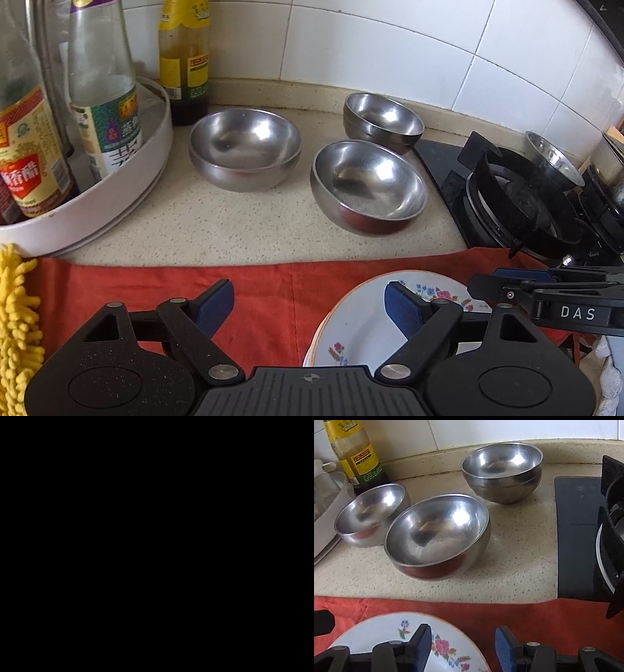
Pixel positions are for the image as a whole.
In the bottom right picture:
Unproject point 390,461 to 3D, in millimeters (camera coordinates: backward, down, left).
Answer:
(-487, -175, 157)

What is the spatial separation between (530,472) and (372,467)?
296 mm

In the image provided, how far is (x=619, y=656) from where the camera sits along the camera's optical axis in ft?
0.512

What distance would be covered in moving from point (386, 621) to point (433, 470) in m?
0.336

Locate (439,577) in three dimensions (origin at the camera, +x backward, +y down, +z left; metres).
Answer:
(-0.240, 0.029, 0.028)

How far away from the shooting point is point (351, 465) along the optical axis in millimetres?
415

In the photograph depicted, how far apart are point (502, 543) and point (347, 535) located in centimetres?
19.6

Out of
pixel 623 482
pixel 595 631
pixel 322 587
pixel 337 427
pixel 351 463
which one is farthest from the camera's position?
pixel 351 463

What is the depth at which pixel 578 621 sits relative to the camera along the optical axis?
189mm

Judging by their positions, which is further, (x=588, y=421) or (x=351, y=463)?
(x=351, y=463)

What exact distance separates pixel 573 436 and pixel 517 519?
0.653ft

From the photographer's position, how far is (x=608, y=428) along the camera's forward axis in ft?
1.146

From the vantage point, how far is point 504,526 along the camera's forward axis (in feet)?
1.054

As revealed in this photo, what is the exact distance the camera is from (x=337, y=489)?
40.8 centimetres

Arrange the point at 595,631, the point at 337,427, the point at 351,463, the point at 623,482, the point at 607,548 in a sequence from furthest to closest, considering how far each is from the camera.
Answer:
the point at 351,463, the point at 337,427, the point at 623,482, the point at 607,548, the point at 595,631

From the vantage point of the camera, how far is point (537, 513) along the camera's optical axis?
324 millimetres

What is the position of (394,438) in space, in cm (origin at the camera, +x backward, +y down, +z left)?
(-45.4, -21.1, 14.2)

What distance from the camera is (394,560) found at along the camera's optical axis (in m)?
0.240

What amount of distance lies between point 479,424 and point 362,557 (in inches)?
11.40

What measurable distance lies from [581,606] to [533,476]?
0.171 metres

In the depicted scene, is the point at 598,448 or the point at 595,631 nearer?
the point at 595,631

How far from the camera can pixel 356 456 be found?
15.99 inches

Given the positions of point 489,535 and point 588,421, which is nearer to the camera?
point 489,535
